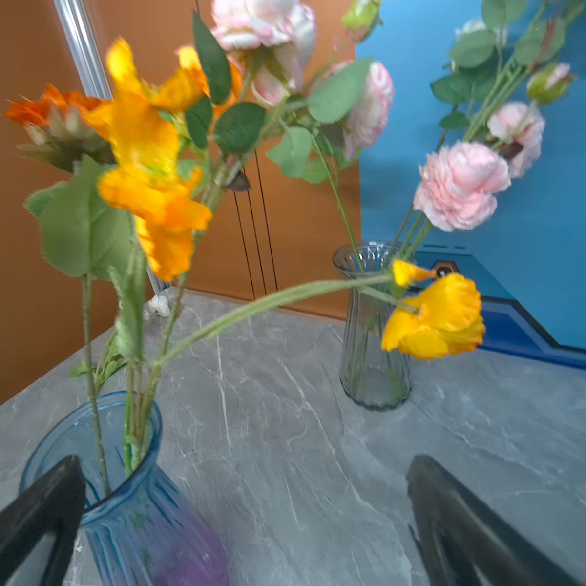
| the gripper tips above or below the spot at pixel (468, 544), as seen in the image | above |
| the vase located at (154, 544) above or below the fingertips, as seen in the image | below |
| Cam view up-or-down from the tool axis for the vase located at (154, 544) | down |
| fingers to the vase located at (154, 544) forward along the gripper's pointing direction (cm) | 8 |
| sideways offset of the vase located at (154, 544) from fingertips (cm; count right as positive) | -7 |
